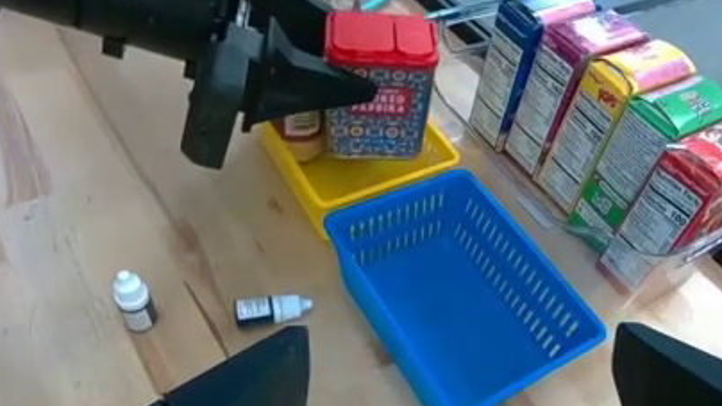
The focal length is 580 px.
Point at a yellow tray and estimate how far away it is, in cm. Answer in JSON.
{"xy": [329, 181], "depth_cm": 45.1}
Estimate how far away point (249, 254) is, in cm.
40.5
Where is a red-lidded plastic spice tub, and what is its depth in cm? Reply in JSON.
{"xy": [381, 45], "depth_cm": 33.2}
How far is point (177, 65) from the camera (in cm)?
51.9
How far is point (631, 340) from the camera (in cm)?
9.9
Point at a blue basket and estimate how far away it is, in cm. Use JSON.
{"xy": [478, 313], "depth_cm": 40.0}
